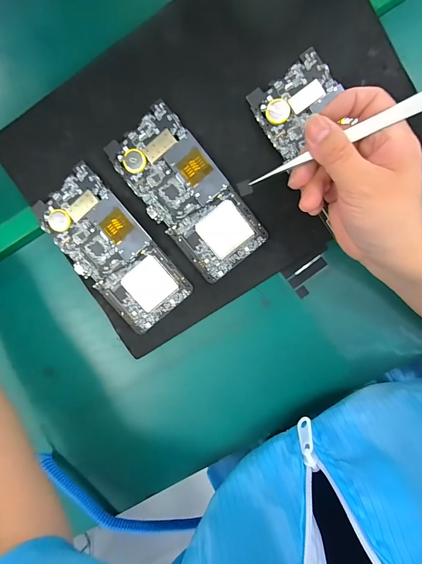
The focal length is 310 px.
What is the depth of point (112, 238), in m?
0.29
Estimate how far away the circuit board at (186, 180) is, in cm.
28.8
